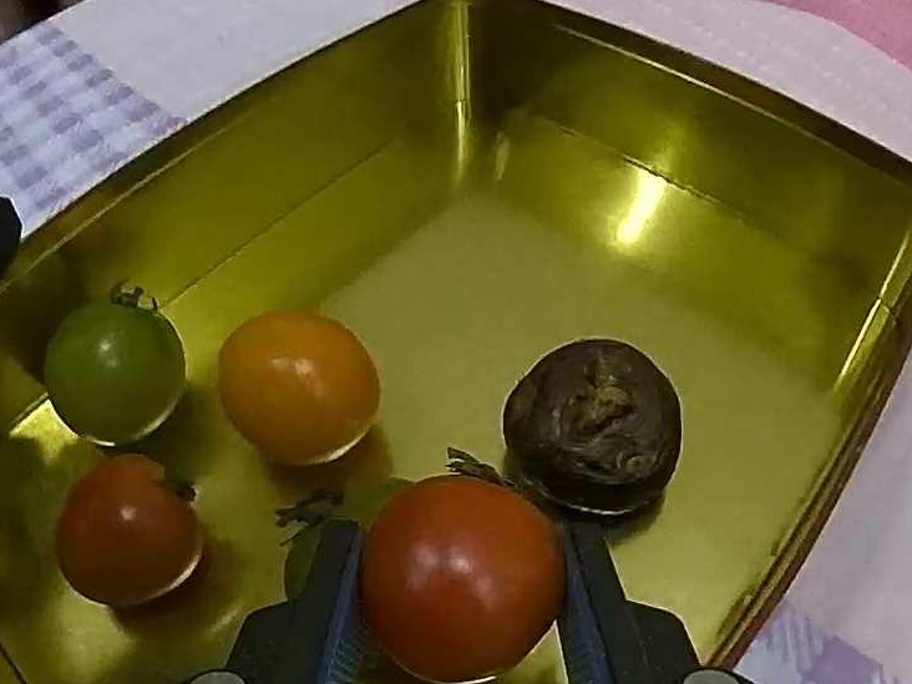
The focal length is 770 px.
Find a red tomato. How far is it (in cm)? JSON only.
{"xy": [462, 578], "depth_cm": 9.9}
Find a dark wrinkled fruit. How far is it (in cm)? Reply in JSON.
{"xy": [593, 429], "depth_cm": 15.6}
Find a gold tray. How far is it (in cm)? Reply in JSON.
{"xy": [715, 123], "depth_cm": 21.1}
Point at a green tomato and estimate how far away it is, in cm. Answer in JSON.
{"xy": [114, 370], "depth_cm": 16.6}
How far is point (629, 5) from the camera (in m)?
0.323
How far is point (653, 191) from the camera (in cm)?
23.7
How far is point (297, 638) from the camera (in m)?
0.083
